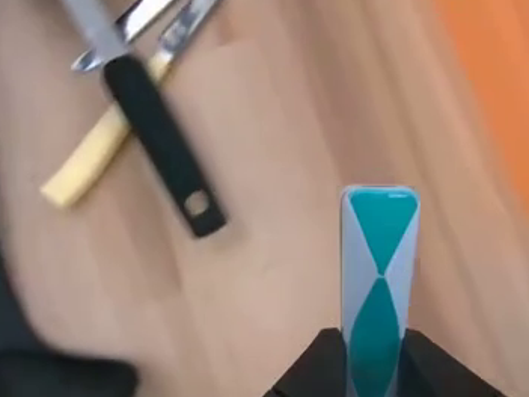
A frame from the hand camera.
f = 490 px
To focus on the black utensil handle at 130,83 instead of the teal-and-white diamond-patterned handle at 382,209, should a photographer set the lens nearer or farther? Farther.
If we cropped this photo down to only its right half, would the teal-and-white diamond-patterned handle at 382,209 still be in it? Yes.
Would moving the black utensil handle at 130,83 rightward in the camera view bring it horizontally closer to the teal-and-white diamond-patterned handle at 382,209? Yes.
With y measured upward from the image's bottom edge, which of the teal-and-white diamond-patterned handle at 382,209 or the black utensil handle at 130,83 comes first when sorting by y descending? The black utensil handle.
